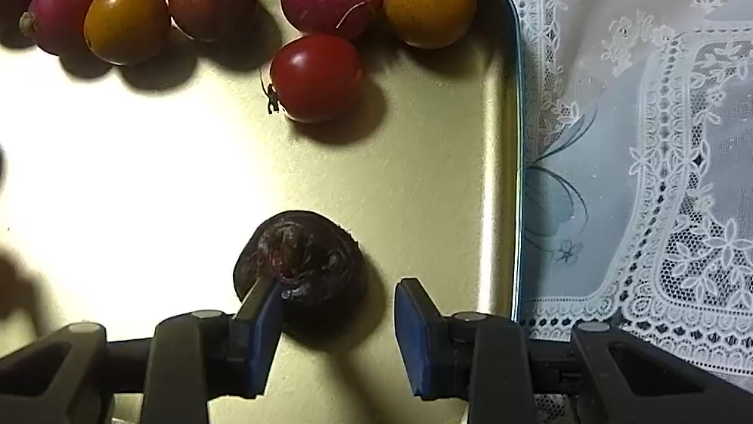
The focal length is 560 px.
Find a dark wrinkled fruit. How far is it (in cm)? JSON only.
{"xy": [301, 258], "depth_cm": 18.2}
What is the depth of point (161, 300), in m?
0.213
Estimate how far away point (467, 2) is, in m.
0.216
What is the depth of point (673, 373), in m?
0.068
